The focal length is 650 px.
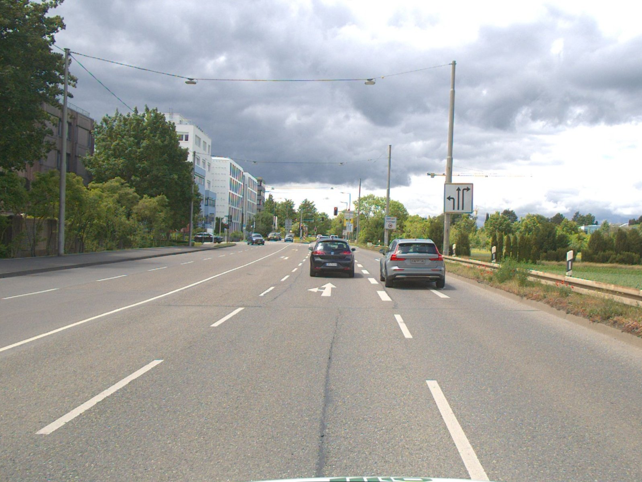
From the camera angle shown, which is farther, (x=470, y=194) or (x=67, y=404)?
(x=470, y=194)

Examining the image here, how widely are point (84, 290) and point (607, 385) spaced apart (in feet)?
48.6

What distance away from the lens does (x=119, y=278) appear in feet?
74.2

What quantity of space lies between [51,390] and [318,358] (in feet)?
10.4

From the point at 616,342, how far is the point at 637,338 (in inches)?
11.6

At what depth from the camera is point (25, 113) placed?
31.1 metres

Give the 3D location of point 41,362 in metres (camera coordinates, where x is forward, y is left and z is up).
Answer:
(7.96, 3.36, -1.39)

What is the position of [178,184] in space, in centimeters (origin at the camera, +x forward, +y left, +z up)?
(6251, 1360, 515)

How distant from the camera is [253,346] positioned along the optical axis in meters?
9.16

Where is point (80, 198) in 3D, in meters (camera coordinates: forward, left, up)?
(37.32, 13.65, 2.32)

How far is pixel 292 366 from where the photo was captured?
7680 mm

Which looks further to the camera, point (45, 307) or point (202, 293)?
point (202, 293)

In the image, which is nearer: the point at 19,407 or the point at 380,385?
the point at 19,407

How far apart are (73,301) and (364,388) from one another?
10.2 metres

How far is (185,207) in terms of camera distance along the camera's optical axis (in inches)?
2573

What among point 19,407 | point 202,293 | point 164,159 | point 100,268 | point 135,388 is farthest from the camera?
point 164,159

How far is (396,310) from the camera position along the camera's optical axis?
13.7m

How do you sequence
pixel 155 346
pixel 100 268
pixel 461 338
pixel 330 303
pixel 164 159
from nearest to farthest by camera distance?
pixel 155 346, pixel 461 338, pixel 330 303, pixel 100 268, pixel 164 159

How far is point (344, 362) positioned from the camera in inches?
318

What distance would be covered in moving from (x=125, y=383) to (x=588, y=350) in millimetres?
6105

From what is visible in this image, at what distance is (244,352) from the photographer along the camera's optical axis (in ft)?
28.3

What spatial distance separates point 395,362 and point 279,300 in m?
7.77

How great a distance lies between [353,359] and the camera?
26.9 ft
